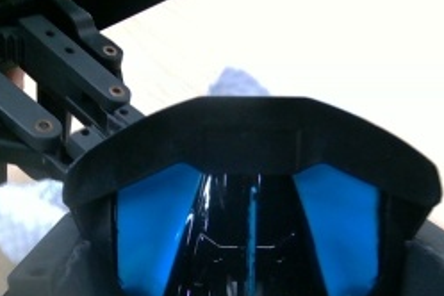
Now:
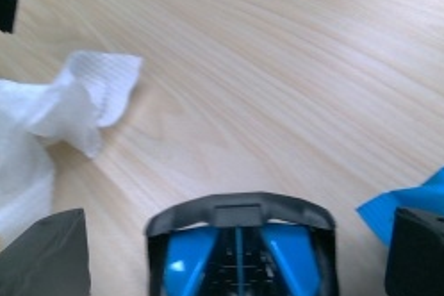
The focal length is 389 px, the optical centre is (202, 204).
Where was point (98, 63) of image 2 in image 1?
hidden
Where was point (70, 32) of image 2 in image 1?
hidden
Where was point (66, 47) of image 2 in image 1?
hidden
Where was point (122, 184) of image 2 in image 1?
hidden
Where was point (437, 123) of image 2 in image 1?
out of view
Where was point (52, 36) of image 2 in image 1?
hidden
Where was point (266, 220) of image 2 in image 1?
moved
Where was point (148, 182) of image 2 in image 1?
hidden
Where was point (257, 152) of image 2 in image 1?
hidden
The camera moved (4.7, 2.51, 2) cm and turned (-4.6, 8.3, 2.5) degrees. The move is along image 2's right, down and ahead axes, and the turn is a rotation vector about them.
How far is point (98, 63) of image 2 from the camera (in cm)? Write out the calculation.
Same point in image 1: hidden, so can't triangulate
Depth ≈ 23.1 cm
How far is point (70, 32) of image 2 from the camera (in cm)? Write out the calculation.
Same point in image 1: hidden, so can't triangulate
Depth ≈ 29.4 cm
